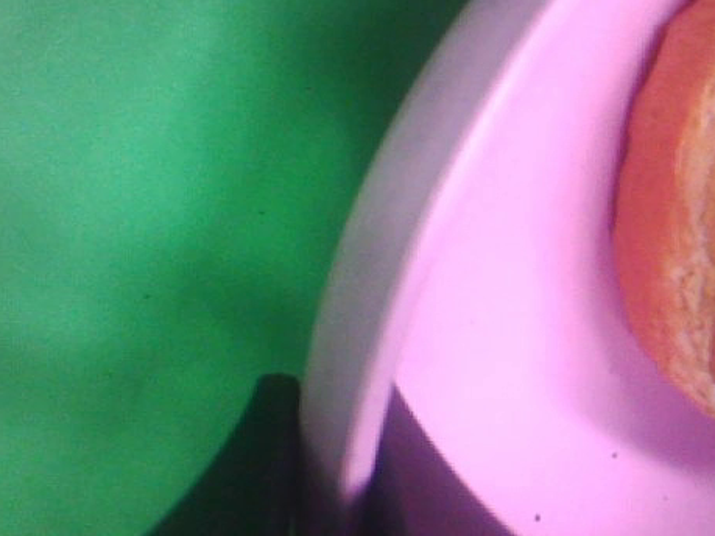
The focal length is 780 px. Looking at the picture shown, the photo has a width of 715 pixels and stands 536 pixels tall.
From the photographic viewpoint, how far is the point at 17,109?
12.5cm

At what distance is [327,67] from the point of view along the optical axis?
0.510 feet

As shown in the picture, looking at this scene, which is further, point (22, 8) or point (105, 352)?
point (105, 352)

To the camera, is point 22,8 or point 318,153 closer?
point 22,8

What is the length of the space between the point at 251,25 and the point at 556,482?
10.7 centimetres

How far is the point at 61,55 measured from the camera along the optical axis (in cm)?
12.6

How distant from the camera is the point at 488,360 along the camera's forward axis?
142 millimetres

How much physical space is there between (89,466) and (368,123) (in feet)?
0.297

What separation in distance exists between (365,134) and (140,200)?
0.050 meters

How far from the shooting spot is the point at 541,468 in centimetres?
15.7

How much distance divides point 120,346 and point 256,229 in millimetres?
35

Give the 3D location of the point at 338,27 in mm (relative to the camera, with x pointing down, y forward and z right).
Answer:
(-48, 154, -4)

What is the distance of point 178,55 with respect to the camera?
13.7cm

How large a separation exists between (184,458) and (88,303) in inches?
1.76

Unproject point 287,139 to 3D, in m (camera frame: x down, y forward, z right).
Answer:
(-0.026, 0.155, -0.014)

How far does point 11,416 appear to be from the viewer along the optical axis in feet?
0.468

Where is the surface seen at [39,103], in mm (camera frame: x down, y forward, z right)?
(-27, 126, -53)

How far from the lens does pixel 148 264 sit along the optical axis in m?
0.147

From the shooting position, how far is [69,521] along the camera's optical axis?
6.24 inches
